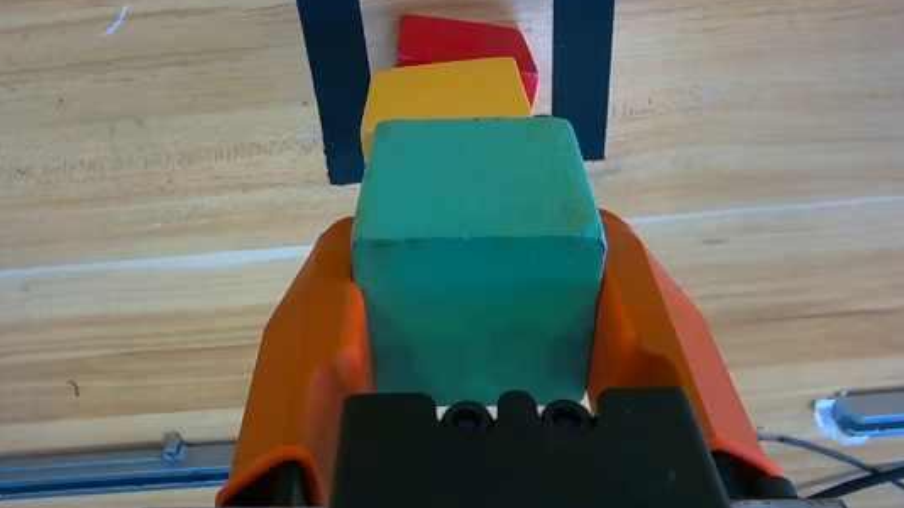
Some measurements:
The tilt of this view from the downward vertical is 37°.
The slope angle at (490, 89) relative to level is 90°.
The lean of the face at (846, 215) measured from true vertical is 90°.
